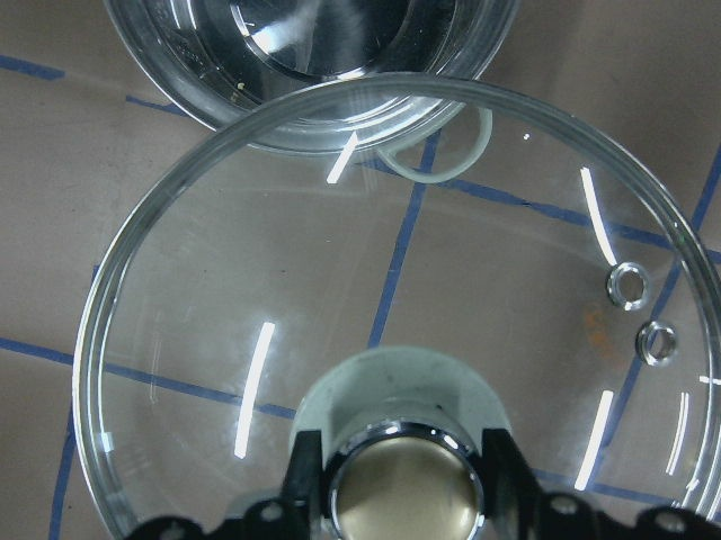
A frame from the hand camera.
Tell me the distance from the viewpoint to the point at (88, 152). around 16.8 inches
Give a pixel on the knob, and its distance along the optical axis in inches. (399, 495), 5.4 inches
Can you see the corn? no
